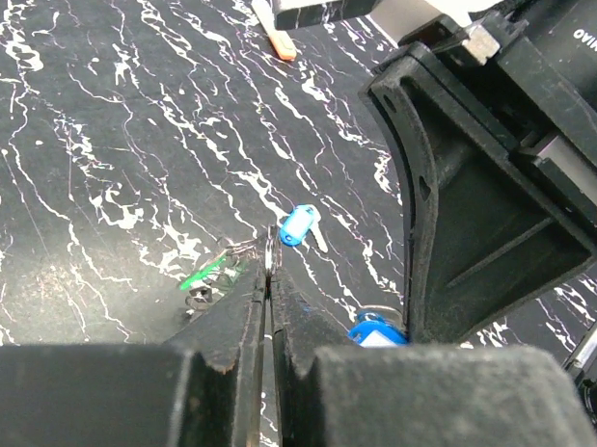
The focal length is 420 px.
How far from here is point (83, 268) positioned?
0.292 metres

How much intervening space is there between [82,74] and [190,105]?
0.106m

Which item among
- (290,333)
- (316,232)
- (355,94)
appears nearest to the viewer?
(290,333)

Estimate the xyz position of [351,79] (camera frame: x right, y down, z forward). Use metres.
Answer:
(0.072, -0.199, 0.579)

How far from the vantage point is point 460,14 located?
0.133m

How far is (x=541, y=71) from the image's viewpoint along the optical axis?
123 millimetres

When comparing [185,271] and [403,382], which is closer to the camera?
[403,382]

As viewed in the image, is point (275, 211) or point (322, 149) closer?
point (275, 211)

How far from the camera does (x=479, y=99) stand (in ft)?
0.464

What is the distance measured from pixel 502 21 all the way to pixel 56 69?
402 millimetres

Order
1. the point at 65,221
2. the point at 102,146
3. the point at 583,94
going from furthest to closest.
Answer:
the point at 102,146
the point at 65,221
the point at 583,94

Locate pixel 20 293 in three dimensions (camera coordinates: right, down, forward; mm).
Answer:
(-187, 47, 267)

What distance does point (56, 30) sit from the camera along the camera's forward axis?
410 millimetres

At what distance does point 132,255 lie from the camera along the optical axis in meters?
0.313

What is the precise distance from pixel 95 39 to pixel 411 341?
436 millimetres

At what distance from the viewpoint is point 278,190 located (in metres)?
0.411

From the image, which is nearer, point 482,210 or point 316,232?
point 482,210

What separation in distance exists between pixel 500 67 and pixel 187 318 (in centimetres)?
25.7

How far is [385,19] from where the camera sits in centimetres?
15.4

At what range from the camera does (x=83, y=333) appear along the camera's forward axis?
0.885 ft

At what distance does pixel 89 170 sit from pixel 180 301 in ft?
0.448

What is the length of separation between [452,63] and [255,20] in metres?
0.504

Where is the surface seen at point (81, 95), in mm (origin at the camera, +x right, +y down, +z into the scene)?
(-204, -120, 378)
